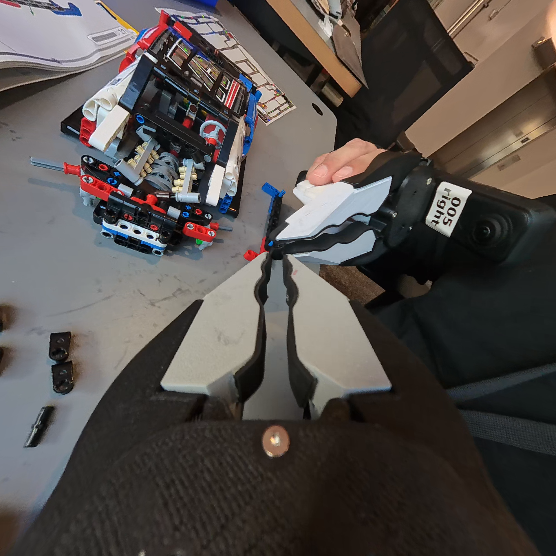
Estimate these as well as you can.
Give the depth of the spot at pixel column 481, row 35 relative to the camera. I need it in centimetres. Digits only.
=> 424.5
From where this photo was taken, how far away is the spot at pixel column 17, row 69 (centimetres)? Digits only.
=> 16.3
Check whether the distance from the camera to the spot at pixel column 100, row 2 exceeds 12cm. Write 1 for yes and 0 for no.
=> 1
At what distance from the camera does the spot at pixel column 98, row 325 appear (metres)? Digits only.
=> 0.139
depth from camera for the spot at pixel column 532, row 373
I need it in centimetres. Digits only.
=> 16.2
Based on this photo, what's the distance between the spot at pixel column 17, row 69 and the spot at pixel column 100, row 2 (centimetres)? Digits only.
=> 18.5
